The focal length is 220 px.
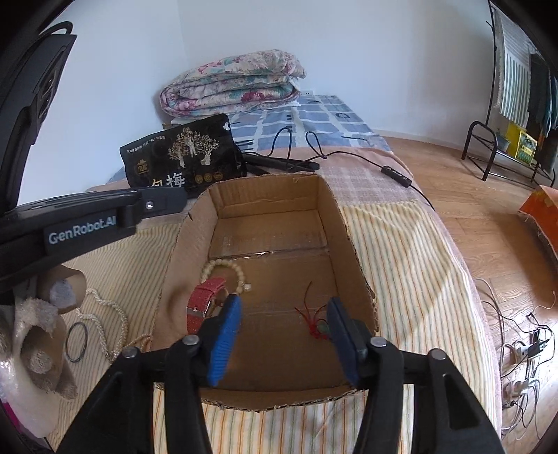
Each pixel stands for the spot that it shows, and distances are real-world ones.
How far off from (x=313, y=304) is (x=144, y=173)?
378 mm

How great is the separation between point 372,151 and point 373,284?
39.9 cm

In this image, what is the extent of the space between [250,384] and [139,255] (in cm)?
26.2

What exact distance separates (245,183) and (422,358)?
0.28 metres

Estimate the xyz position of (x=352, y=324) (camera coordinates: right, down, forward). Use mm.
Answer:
(30, 35, 84)

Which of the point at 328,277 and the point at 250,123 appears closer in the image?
the point at 328,277

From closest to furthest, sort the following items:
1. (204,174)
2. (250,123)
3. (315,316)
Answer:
1. (315,316)
2. (204,174)
3. (250,123)

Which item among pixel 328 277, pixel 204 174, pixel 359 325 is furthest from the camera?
pixel 204 174

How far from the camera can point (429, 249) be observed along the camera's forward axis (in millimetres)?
247

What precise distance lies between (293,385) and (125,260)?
316 millimetres

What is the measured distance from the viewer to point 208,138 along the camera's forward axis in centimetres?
31.1

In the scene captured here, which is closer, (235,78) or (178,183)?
(178,183)

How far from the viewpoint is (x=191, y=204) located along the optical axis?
37.2 cm

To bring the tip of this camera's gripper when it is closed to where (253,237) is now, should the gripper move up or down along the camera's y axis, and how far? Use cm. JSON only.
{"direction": "up", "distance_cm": 4.5}

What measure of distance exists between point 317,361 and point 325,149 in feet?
1.49

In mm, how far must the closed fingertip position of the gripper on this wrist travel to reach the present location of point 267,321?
90

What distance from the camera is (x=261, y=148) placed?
0.55 metres

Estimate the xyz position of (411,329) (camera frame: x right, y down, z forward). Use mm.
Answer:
(138, 91, 184)

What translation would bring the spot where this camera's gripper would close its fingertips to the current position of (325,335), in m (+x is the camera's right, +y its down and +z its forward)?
(0.041, 0.052, 0.060)

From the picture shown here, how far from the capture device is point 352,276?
0.614 feet

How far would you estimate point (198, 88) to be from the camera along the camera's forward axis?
809 mm

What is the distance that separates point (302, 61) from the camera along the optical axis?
1053 mm

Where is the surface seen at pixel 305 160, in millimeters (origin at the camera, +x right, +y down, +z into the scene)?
(49, -167, 409)

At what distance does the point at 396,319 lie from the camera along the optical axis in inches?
7.67

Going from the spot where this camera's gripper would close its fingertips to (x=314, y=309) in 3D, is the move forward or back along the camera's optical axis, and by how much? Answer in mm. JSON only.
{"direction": "forward", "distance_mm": 82}

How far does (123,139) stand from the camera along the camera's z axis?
67.3cm

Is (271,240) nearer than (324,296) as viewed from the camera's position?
No
